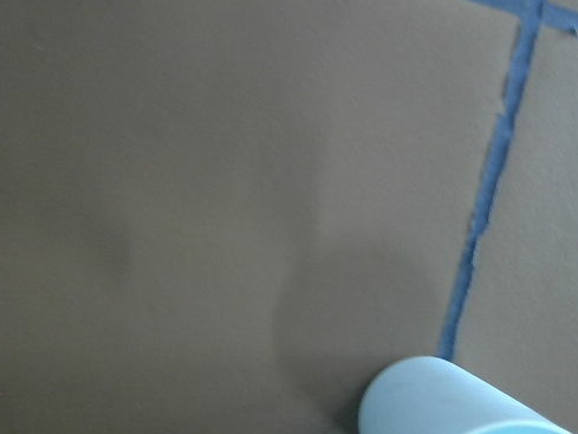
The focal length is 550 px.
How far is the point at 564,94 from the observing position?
0.250 metres

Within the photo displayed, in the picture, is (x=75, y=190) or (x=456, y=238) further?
(x=456, y=238)

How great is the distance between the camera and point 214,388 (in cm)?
24.7

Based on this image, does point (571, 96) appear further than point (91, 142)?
Yes

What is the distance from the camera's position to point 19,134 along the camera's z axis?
226 millimetres

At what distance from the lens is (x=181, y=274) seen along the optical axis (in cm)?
24.0

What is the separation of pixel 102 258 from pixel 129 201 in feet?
0.087

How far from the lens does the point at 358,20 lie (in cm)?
23.5

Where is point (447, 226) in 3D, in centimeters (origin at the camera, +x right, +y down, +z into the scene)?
(7.3, 0.4, 25.1)

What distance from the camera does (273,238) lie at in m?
0.242

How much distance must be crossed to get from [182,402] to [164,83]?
0.454 feet

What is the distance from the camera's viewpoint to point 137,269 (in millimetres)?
237

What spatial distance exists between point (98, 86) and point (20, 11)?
41 millimetres

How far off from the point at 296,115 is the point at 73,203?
0.100 metres

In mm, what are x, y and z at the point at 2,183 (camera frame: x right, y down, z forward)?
(-116, -13, 227)

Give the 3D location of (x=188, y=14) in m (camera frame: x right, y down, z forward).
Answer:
(-0.041, -0.083, 0.227)

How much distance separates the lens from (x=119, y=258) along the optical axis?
23.6 cm

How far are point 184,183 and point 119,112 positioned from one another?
0.039m

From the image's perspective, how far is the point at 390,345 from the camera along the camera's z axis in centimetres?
25.4

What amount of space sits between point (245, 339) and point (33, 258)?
9.5 centimetres
